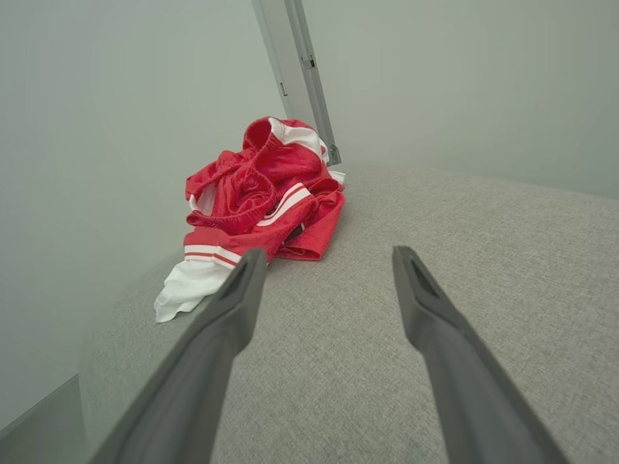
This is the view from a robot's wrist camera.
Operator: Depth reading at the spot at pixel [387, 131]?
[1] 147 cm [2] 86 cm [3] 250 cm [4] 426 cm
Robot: 2
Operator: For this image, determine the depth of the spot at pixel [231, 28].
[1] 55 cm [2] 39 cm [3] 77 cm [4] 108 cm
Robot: 3
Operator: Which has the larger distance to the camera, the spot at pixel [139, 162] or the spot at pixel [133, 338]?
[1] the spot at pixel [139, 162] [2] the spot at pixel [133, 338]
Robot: 1
